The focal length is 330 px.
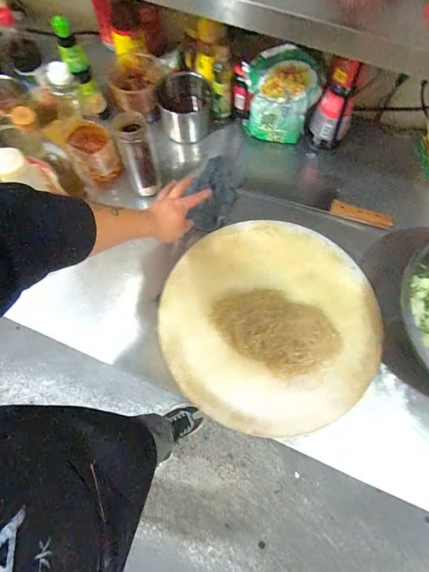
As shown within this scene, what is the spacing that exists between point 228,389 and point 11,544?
0.374 metres

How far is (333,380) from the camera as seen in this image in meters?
0.570

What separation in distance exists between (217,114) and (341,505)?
141.5cm

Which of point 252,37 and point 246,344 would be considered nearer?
point 246,344

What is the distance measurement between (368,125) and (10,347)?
151.4 centimetres

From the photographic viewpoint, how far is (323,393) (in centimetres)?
56.7

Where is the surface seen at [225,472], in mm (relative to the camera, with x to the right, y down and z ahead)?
(41, 705, 1237)

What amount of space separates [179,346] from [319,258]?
32.6cm

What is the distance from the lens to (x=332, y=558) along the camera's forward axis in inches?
46.39

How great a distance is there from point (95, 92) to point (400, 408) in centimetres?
91.5

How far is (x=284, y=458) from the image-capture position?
124.8 cm

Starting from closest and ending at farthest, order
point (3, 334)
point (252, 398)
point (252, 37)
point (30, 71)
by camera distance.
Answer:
1. point (252, 398)
2. point (252, 37)
3. point (30, 71)
4. point (3, 334)

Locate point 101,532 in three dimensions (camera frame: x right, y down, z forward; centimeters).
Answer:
(-13.4, 29.1, 38.5)

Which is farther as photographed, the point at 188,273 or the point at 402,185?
the point at 402,185

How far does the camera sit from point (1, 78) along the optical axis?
0.742 meters

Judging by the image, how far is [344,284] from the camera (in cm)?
63.3

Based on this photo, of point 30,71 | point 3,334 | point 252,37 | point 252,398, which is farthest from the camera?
point 3,334

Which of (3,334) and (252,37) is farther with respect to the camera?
(3,334)

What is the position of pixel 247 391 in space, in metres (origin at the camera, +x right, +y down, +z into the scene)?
(0.057, 0.181, 0.560)

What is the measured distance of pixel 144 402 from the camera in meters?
1.313

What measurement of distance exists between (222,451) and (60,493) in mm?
1015

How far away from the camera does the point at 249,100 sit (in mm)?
744

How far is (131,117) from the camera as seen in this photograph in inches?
23.87
